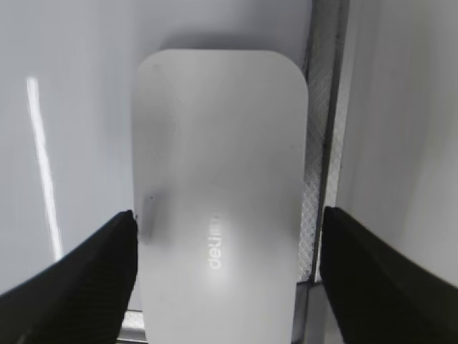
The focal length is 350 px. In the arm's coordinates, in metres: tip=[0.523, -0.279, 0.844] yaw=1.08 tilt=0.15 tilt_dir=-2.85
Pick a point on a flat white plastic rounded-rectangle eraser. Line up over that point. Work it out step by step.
Flat white plastic rounded-rectangle eraser: at (218, 180)
Spot straight below the gripper: (228, 225)
Offset right in the picture ~ -0.003 m
Offset up in the picture ~ 0.016 m
Picture right, in the arm's axes = (cos(yaw), sin(yaw)) = (cos(1.08), sin(1.08)) = (0.471, 0.882)
Picture up, in the arm's axes = (-sin(yaw), cos(yaw)) = (-0.882, 0.471)
Move = offset right * picture right + offset up * picture up = -0.003 * (0.471, 0.882) + 0.016 * (-0.882, 0.471) = (-0.016, 0.005) m
Target = tip + move = (0.523, -0.279) + (-0.016, 0.005) = (0.507, -0.274) m
Length of the move = sqrt((-0.016)**2 + 0.005**2) = 0.017 m
Lined up to begin with (within 0.02 m)? 0.017 < 0.02, so yes
